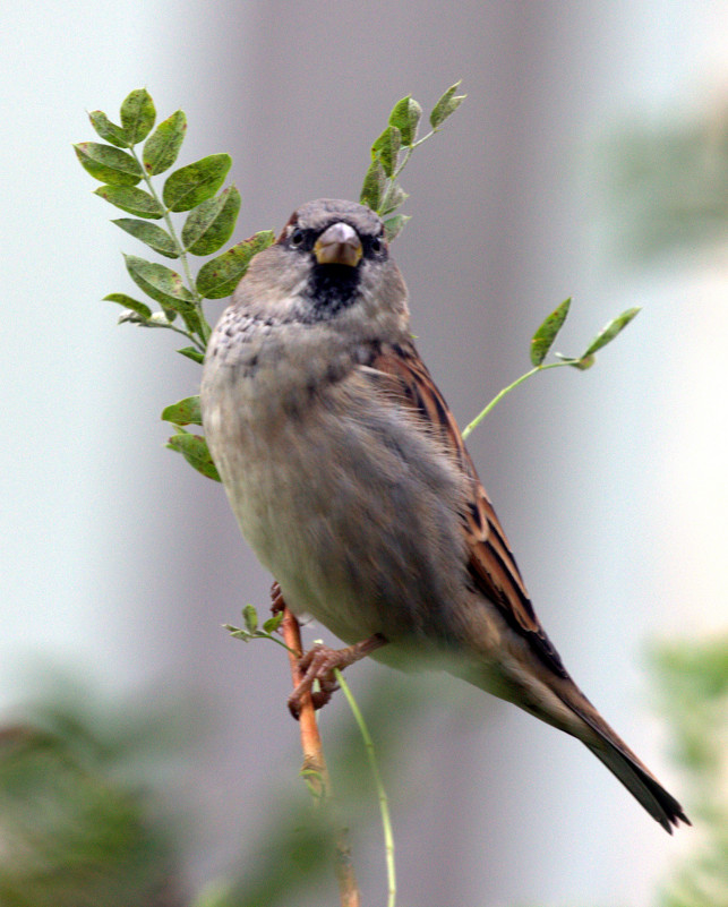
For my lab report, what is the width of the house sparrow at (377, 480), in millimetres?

55

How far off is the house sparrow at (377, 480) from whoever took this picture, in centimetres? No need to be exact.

42

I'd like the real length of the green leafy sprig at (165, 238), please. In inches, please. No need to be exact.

3

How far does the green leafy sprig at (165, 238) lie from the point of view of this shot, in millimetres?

341

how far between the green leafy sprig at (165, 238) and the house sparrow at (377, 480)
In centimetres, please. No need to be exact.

10

